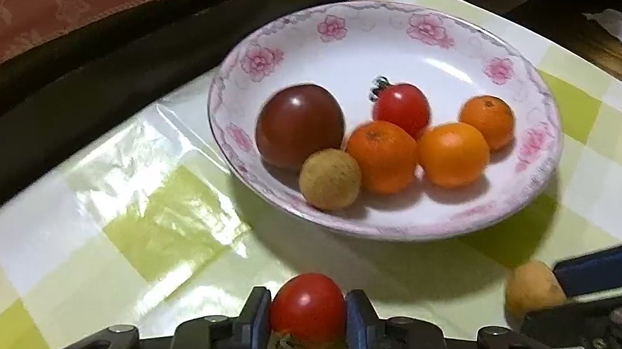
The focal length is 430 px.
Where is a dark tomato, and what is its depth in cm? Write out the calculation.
Pixel: (299, 125)
Edges: (258, 150), (337, 102)
Apparent size = sqrt((337 - 258)**2 + (150 - 102)**2) = 92 px
Real size ~ 4.3 cm
Distance from the camera = focal length * real size / apparent size = 430 * 4.3 / 92 = 20.1 cm
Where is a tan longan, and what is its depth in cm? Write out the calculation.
Pixel: (329, 179)
Edges: (298, 180), (361, 180)
Apparent size = 361 - 298 = 63 px
Real size ~ 2.7 cm
Distance from the camera = focal length * real size / apparent size = 430 * 2.7 / 63 = 18.4 cm
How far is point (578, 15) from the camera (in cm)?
97.7
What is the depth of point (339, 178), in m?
0.178
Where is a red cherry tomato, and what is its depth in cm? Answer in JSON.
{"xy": [307, 309], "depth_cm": 14.4}
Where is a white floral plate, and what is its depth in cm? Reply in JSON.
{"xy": [427, 228], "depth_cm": 16.9}
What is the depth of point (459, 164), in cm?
18.9
